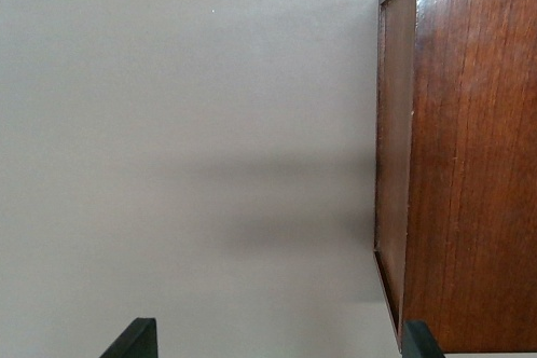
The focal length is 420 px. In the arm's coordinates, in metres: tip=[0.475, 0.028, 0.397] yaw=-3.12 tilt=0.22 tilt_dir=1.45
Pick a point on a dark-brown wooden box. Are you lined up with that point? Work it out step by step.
Dark-brown wooden box: pixel (512, 196)
Going straight down, the gripper lands at: (307, 129)
Error right in the picture ≈ 0.180 m
Error up in the picture ≈ -0.018 m
Picture right, in the arm's axes = (cos(yaw), sin(yaw)) = (cos(-3.12), sin(-3.12)) = (-1.000, -0.022)
Picture up, in the arm's axes = (-sin(yaw), cos(yaw)) = (0.022, -1.000)
Move = error right × picture right + error up × picture up = 0.180 × (-1.000, -0.022) + (-0.018) × (0.022, -1.000) = (-0.180, 0.014) m
New position = tip + move = (0.475, 0.028) + (-0.180, 0.014) = (0.295, 0.042) m
Distance to move = √((-0.180)² + 0.014²) = 0.181 m
Lined up (within 0.02 m)? 0.181 ≥ 0.02, so no
